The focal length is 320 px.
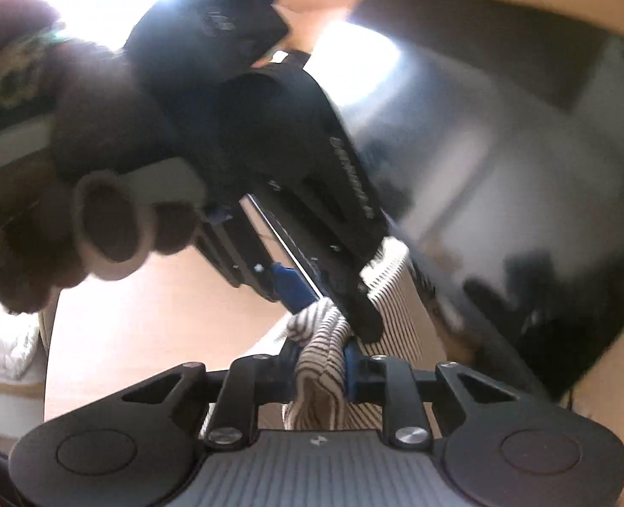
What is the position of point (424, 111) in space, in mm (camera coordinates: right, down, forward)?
(148, -191, 375)

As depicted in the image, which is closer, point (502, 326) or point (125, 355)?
point (125, 355)

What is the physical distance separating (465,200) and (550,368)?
19.7 cm

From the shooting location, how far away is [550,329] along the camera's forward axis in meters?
0.224

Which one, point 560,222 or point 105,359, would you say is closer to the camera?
point 105,359

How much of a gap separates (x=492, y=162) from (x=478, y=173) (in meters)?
0.021

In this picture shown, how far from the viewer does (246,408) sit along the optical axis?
65 millimetres

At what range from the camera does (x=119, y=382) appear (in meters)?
0.166

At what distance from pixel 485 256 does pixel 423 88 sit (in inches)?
9.86

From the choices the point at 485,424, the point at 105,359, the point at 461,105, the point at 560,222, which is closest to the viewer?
the point at 485,424

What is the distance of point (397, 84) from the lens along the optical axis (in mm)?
418

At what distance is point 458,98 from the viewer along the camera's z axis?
0.337 meters

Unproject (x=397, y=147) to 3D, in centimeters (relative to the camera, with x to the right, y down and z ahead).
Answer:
(11.4, -14.4, 40.2)

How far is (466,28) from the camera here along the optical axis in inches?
13.14

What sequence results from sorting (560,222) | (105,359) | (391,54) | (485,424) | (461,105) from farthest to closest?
(391,54)
(461,105)
(560,222)
(105,359)
(485,424)

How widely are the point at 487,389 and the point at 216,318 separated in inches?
8.66

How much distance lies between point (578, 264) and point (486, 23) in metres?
0.352

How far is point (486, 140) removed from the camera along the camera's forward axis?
0.304 meters

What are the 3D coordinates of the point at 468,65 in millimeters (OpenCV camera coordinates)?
(202, -250, 327)

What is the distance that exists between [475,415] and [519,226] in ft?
0.897

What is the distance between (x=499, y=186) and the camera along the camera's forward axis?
28.6 centimetres

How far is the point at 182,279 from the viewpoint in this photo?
266 millimetres
